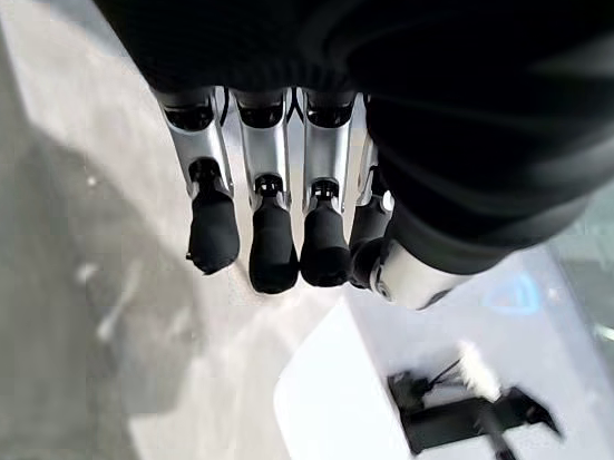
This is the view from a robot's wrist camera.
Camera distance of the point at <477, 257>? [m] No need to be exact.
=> 0.08m
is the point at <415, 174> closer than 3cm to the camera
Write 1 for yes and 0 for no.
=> 0
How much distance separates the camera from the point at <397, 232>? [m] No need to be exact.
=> 0.09m
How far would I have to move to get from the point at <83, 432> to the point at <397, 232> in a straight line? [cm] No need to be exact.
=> 15cm
